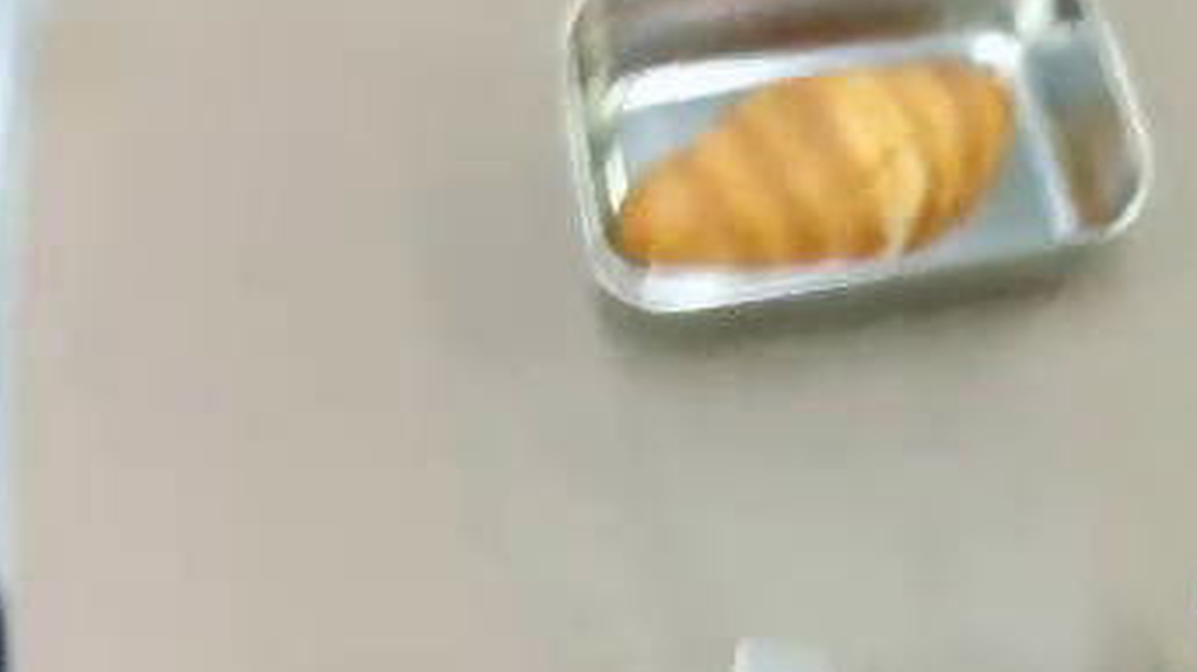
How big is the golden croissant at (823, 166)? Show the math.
Actual span ≈ 12.8 cm
Edge pixels: (636, 185), (1001, 149)
Span in pixels = √((1001 − 636)² + (185 − 149)²) = 367 px
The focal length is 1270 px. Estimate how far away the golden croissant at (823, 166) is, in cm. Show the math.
Depth = focal length × actual span ÷ span in pixels = 1270 × 12.8 ÷ 367 = 44.3 cm
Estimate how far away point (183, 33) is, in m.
0.463
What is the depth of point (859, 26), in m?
0.456
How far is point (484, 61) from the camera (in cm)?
46.2
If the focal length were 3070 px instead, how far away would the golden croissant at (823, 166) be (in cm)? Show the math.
Depth = focal length × actual span ÷ span in pixels = 3070 × 12.8 ÷ 367 = 107.1 cm
